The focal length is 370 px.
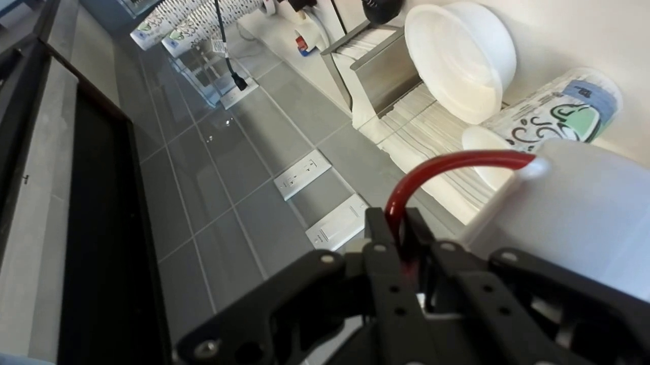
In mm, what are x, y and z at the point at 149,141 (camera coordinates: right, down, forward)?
(-503, -123, 1048)

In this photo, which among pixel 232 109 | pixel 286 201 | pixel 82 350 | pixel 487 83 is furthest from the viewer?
pixel 232 109

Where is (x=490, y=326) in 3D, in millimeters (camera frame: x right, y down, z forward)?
(36, 32, 84)

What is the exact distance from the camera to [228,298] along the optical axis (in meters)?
0.619

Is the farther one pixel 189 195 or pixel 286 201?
pixel 189 195

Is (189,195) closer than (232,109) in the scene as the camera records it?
Yes

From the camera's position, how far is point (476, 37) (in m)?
0.362

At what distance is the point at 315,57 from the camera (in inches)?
37.67

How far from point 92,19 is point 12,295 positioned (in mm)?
1778

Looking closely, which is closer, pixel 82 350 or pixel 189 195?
pixel 82 350

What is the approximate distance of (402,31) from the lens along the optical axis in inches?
21.35

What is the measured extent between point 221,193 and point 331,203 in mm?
269

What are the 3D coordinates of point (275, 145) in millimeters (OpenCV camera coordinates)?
(-113, -87, 814)

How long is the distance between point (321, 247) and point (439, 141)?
25.3cm

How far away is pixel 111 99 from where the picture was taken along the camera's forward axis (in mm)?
1264

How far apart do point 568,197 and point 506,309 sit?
0.099 metres

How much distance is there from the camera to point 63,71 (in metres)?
0.974

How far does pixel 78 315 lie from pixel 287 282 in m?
0.533

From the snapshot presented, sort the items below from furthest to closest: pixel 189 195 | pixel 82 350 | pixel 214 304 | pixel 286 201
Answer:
1. pixel 189 195
2. pixel 286 201
3. pixel 214 304
4. pixel 82 350

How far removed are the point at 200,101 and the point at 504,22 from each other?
0.886m

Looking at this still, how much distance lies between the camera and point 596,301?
0.098m

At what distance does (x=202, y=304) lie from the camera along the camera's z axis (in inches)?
24.91

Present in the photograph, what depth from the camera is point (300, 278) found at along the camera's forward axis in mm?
109
